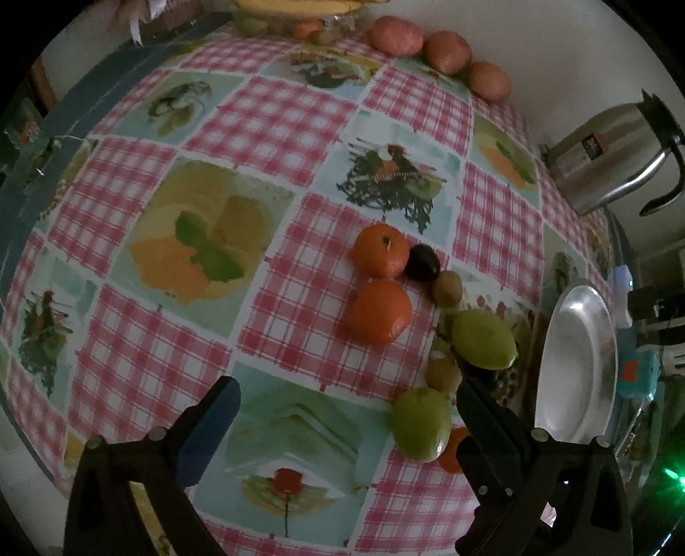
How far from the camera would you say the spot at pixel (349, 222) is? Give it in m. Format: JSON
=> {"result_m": 0.186}
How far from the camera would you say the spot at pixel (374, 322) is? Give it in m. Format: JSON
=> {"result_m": 0.145}
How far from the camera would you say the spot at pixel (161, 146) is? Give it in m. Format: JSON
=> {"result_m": 0.160}
